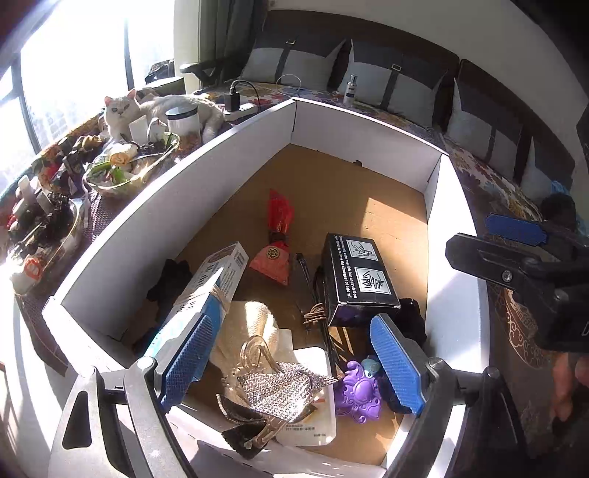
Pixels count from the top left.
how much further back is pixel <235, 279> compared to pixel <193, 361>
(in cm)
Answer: 10.8
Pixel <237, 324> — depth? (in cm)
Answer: 16.6
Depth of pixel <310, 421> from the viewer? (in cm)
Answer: 14.0
